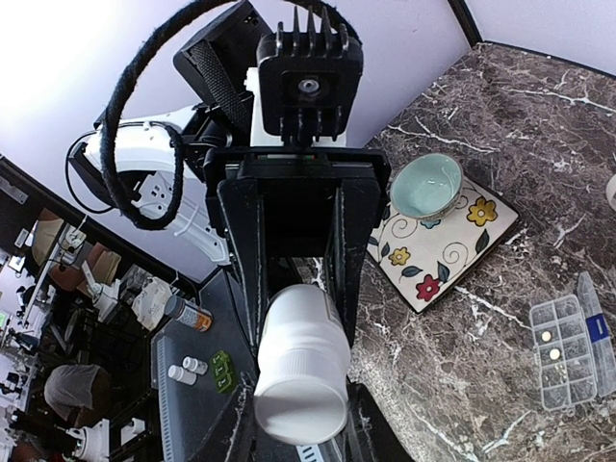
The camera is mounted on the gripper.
For this image, determine the depth of the point at (467, 202).
(A) 26.5 in (B) 18.3 in

B

What distance separates the point at (14, 233) from the point at (52, 346)?
(A) 122.3 in (B) 187.8 in

A

Of the two, the point at (336, 367) and the point at (14, 233), which one is farther back?
(A) the point at (14, 233) (B) the point at (336, 367)

A

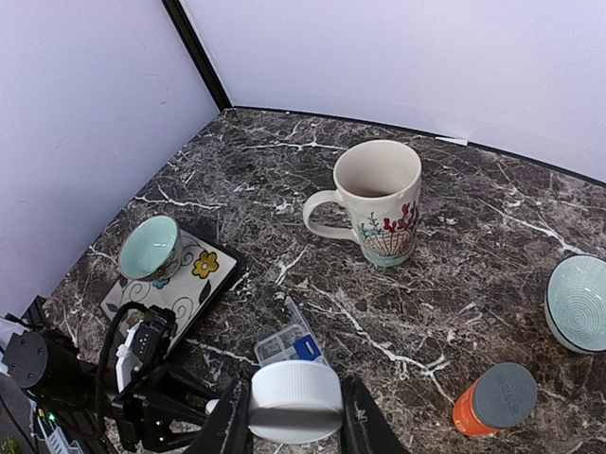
For this image, determine the depth of the point at (357, 173).
(A) 14.2 in (B) 23.4 in

A

What distance separates the point at (431, 274) from the point at (506, 211)?
(A) 3.0 in (B) 6.1 in (C) 1.5 in (D) 0.8 in

B

Of the two, the point at (506, 211) and the point at (108, 218), which one is farther back?
(A) the point at (506, 211) (B) the point at (108, 218)

B

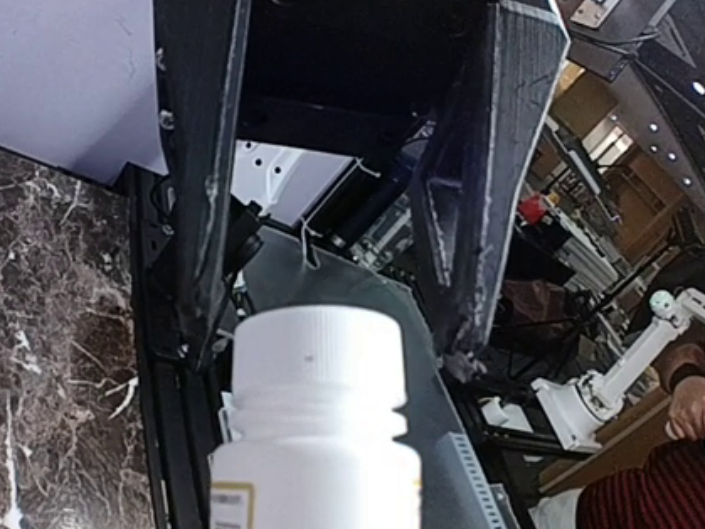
For this image, determine the depth of the point at (588, 273).
(A) 32.9 in (B) 156.5 in (C) 71.7 in

B

What distance separates the point at (202, 125) from the point at (544, 73)?
(A) 1.0 in (B) 3.0 in (C) 1.7 in

B

Of the two, the point at (202, 125) and the point at (653, 68), which one is farther back?
(A) the point at (653, 68) (B) the point at (202, 125)

A

